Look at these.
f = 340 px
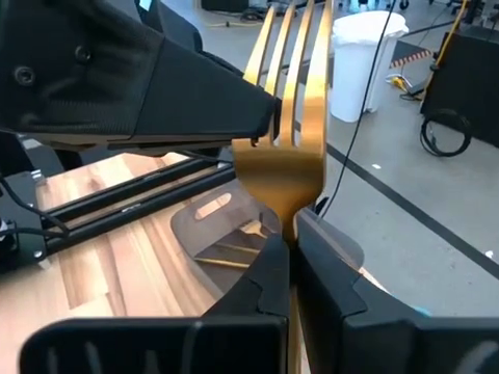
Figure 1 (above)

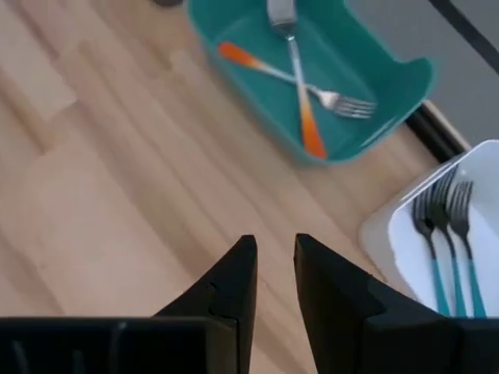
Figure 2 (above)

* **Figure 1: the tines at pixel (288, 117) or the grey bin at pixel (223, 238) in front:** tines
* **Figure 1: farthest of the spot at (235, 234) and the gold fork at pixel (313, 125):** spot at (235, 234)
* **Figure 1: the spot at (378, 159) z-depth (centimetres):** 198.2
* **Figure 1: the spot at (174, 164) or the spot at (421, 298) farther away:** spot at (421, 298)
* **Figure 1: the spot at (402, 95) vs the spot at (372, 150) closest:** spot at (372, 150)
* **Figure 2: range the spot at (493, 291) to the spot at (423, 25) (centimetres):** 135.6
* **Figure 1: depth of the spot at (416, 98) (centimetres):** 251.7
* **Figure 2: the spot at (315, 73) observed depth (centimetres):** 36.2
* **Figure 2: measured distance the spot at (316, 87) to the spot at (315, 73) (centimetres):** 1.4
